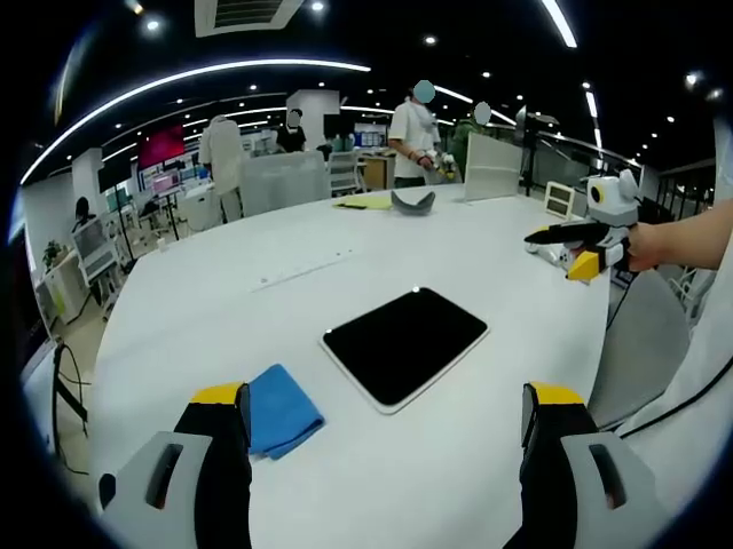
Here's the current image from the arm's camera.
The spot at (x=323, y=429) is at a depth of 232 millimetres.
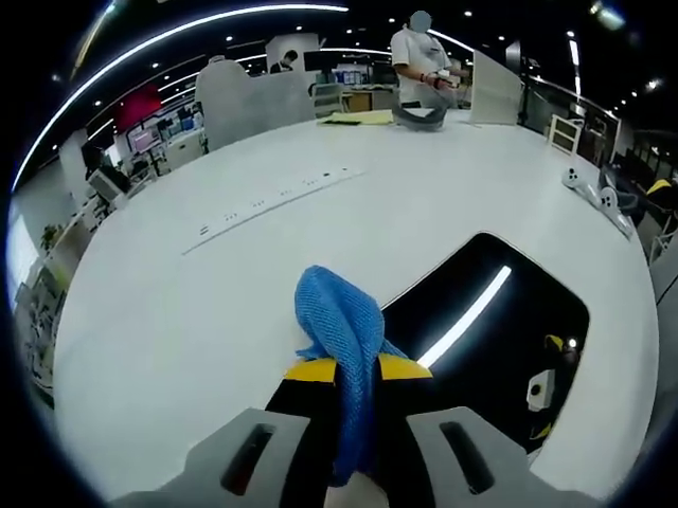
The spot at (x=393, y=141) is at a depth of 460 millimetres.
